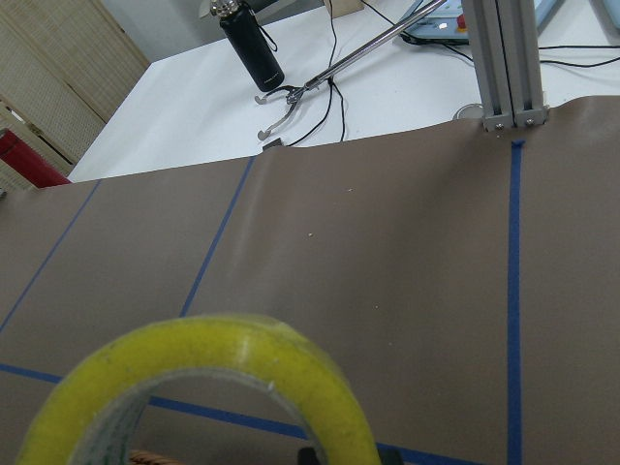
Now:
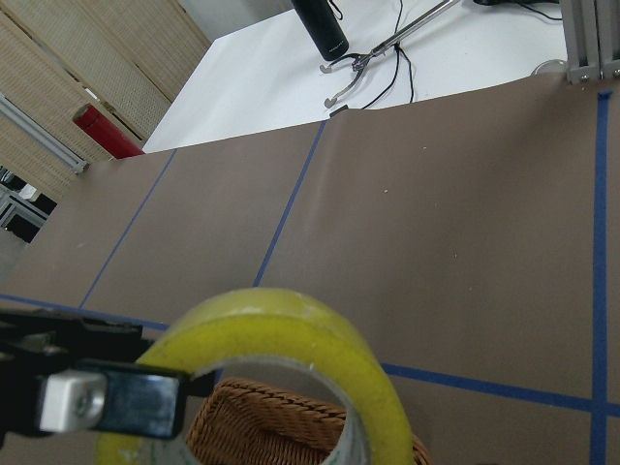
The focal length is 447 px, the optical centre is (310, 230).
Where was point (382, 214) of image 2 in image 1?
[306, 259]
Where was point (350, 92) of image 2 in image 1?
[283, 125]
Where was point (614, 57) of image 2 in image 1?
[525, 107]
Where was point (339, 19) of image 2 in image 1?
[274, 51]
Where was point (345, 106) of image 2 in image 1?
[278, 139]
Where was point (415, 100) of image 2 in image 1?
[345, 137]
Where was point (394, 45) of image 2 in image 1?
[328, 79]
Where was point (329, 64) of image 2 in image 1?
[265, 95]
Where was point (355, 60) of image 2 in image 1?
[289, 93]
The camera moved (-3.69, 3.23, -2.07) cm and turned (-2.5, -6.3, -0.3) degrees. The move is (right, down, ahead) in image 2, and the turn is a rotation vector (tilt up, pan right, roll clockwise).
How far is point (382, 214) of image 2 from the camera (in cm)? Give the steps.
Same point in image 1: (306, 259)
Lens distortion: small
With the camera's turn undone = (306, 259) rotated by (2.5, 6.3, 0.3) degrees = (355, 240)
Shift in x = 355 - 382 = -27 px
Pixels from centre = 355 - 310 = 45 px
Depth = (focal length * move right - pixels from centre * move ahead) / shift = (447 * (-3.69) - 45 * (-2.07)) / (-27) = (-1649.43 - (-93.15)) / (-27) = -1556.28 / (-27) = 57.6 cm
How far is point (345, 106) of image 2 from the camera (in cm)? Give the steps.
Same point in image 1: (278, 139)
Lens distortion: small
With the camera's turn undone = (278, 139) rotated by (2.5, 6.3, 0.3) degrees = (328, 119)
Shift in x = 328 - 345 = -17 px
Pixels from centre = 328 - 310 = 18 px
Depth = (focal length * move right - pixels from centre * move ahead) / shift = (447 * (-3.69) - 18 * (-2.07)) / (-17) = (-1649.43 - (-37.26)) / (-17) = -1612.17 / (-17) = 94.8 cm
